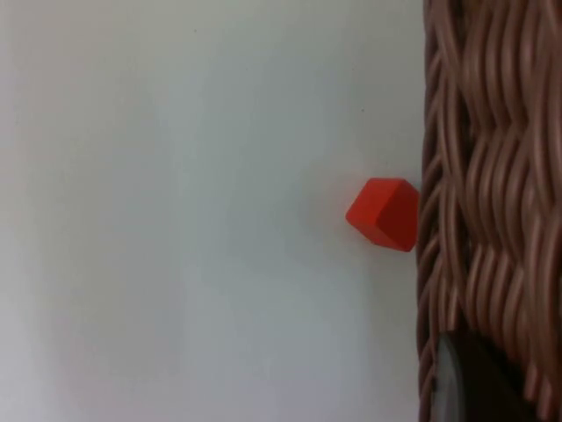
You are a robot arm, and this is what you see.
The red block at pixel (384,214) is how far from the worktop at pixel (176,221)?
111 millimeters.

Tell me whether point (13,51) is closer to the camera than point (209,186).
Yes.

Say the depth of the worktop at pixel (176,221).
274 millimeters.

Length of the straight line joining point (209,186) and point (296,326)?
94 millimeters.

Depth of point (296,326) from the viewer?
307 millimeters.

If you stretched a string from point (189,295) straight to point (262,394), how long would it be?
71 millimeters.

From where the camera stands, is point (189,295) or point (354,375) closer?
Point (189,295).

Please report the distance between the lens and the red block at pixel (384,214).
295 millimeters.

